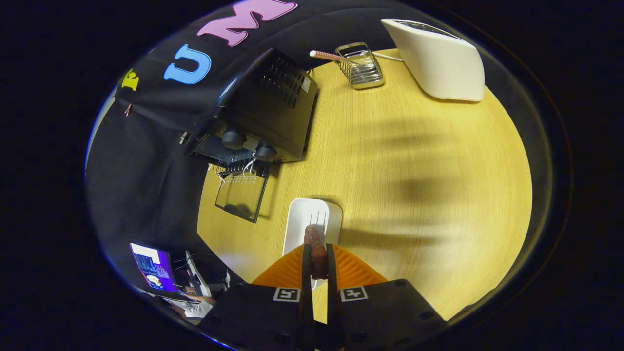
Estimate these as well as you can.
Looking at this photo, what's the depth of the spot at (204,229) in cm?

61.5

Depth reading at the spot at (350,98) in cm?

28.8

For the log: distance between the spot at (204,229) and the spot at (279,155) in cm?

67.6

